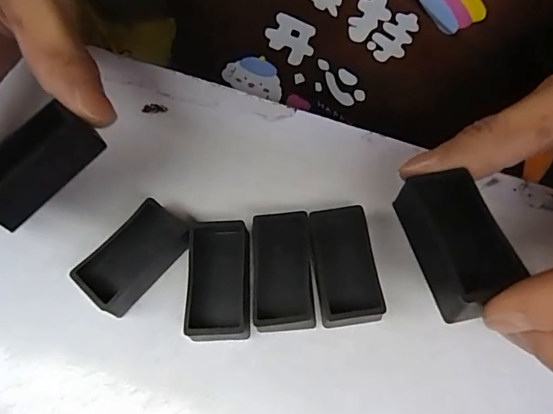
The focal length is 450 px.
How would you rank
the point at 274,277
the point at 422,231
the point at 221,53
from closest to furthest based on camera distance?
the point at 422,231 → the point at 274,277 → the point at 221,53

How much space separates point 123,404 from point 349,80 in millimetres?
211

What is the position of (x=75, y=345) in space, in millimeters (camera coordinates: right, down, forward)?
(-77, 53, 181)

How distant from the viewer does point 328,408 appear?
0.560 feet

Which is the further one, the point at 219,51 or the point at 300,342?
the point at 219,51

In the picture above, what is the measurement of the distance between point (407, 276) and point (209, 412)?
8.9cm

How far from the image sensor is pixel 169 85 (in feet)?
0.719

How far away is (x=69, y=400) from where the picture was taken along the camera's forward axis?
175mm

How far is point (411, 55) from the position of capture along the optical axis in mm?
251

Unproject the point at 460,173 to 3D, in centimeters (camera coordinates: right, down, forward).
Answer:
(5.9, -1.1, 14.4)

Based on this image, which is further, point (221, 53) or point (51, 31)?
point (221, 53)

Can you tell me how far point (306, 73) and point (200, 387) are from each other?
0.209m

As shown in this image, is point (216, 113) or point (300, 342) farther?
point (216, 113)

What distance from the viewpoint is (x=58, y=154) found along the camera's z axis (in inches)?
5.89

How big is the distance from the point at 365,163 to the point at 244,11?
0.145 meters

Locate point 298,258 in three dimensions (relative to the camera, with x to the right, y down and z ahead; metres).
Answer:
(0.008, 0.019, 0.173)

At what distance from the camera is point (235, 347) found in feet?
0.584

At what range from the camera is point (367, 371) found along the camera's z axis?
0.173 meters

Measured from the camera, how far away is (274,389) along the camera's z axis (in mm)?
173

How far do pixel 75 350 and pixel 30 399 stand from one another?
22mm

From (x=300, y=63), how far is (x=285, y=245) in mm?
168

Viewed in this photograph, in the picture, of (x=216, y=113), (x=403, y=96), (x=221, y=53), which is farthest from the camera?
(x=221, y=53)

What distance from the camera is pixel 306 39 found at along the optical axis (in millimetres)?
280
